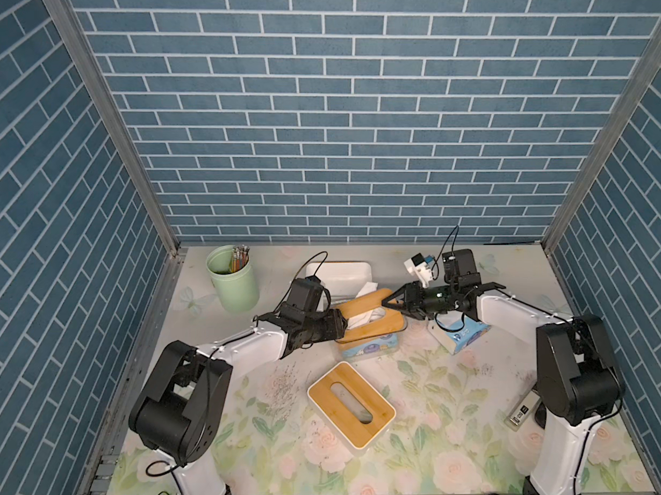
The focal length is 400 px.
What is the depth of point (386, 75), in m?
0.873
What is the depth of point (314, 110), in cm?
93.4
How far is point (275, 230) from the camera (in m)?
1.240
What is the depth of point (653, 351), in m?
0.857
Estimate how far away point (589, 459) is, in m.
0.835
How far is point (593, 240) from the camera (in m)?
1.066
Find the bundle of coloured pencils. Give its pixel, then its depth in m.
(239, 254), 0.958 m
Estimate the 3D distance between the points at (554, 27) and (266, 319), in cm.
82.0
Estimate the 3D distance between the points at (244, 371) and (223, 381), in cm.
9.4
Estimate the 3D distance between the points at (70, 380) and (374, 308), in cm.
65.9
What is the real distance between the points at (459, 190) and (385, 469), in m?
0.751
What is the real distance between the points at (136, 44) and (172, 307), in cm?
62.4
